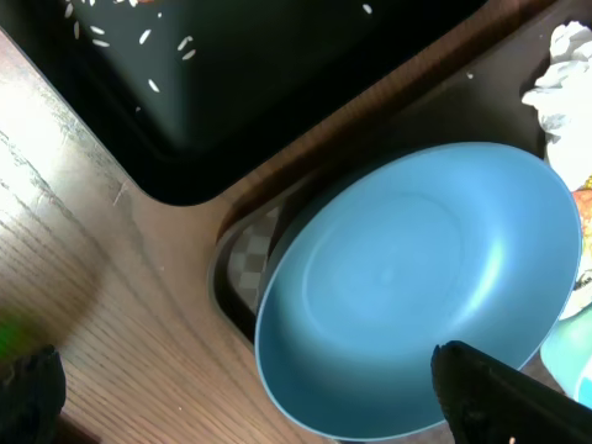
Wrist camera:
- How far should the hand move laterally to line up with the light-blue bowl at (431, 260)?
- 125 millimetres to the right.
- Which way and how far, horizontally and vertically, to line the fingers up with the black tray at (299, 53)?
- 27 millimetres to the right; 61 millimetres up.
- Tell me how much farther the gripper must advance to line up with the light-blue bowl at (431, 260).
- 161 millimetres.
